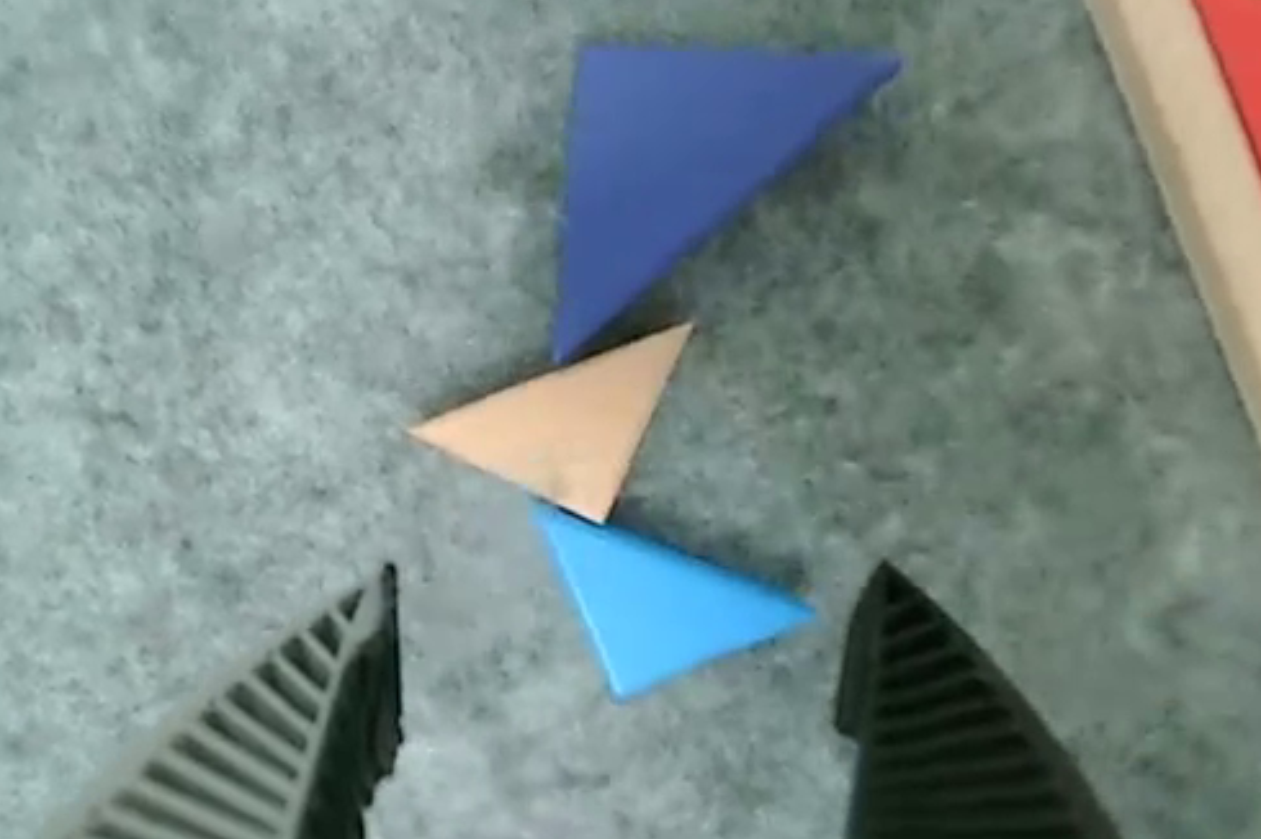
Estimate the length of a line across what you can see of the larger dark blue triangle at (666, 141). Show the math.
True size ~ 3.3 cm
Edge pixels: (586, 49), (732, 215)
Size in the image = sqrt((732 - 586)**2 + (215 - 49)**2) = 221 px
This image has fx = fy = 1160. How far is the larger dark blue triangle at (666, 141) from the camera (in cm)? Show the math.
Distance from the camera = focal length * true size / size in the image = 1160 * 3.3 / 221 = 17.3 cm
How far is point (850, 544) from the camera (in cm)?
18.4
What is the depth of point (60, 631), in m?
0.197
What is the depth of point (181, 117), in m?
0.186
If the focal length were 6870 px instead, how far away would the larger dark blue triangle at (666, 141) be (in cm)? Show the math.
Distance from the camera = focal length * true size / size in the image = 6870 * 3.3 / 221 = 102.6 cm
